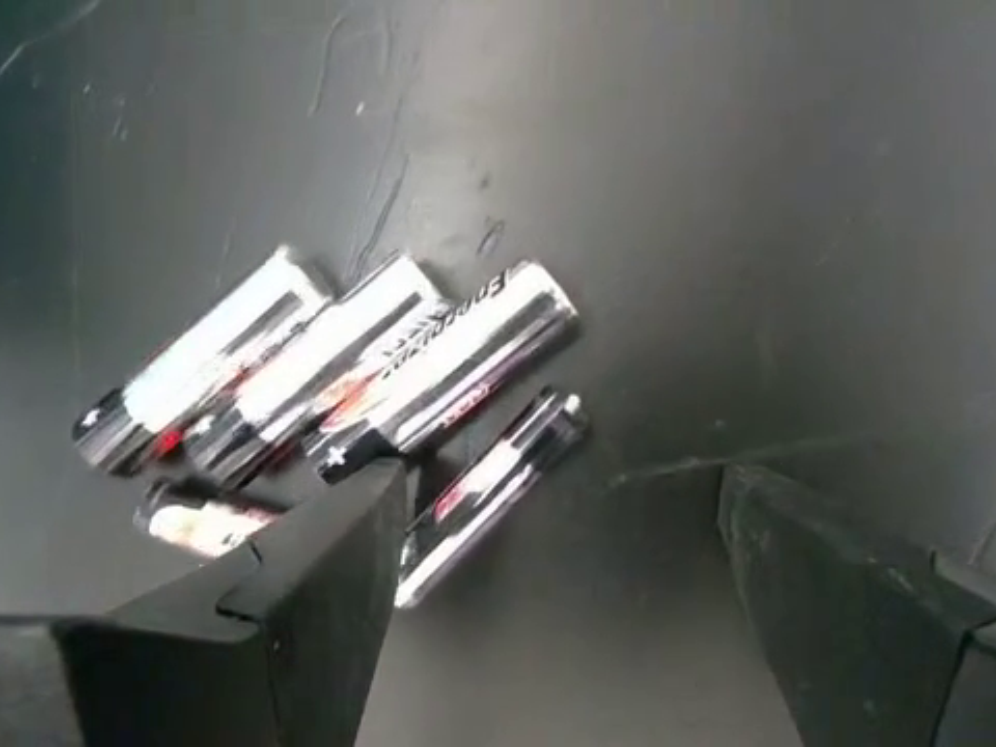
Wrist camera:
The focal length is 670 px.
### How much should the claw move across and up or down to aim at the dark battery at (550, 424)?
Left: 0.2 centimeters / up: 0.9 centimeters

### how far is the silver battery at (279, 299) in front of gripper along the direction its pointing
Approx. 1.8 centimeters

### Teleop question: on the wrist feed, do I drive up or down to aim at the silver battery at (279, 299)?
Up

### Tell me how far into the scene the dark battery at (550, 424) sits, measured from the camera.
Approx. 11.5 centimeters

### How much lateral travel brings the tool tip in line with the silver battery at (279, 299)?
Left: 4.9 centimeters

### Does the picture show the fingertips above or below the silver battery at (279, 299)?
Below

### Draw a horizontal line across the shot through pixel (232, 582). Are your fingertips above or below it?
Above

